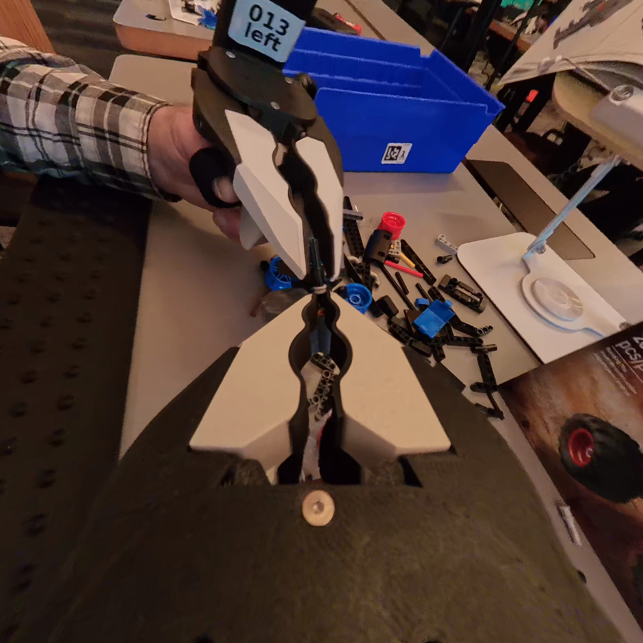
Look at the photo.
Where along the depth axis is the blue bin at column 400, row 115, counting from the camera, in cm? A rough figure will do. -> 35 cm
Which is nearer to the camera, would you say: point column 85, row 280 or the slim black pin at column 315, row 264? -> The slim black pin at column 315, row 264
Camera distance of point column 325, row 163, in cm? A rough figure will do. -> 17 cm
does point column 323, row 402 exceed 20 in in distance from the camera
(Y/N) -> N
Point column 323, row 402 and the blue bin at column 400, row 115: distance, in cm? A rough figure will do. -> 37 cm
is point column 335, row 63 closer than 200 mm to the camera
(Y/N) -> N
